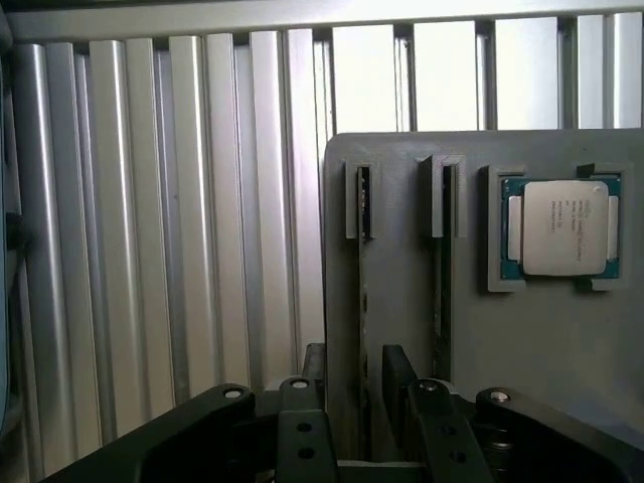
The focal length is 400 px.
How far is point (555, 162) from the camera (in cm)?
18.6
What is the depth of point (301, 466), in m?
0.072
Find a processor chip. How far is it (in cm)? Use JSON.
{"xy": [565, 236], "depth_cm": 17.4}
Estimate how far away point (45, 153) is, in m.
0.199
